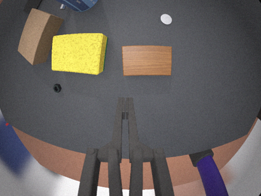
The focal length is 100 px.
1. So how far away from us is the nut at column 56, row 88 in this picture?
0.168 m.
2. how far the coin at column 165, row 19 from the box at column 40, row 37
0.202 m.
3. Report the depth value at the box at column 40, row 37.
0.093 m.
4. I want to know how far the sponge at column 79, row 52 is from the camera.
0.115 m.
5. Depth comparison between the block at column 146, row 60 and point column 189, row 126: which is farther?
Point column 189, row 126.
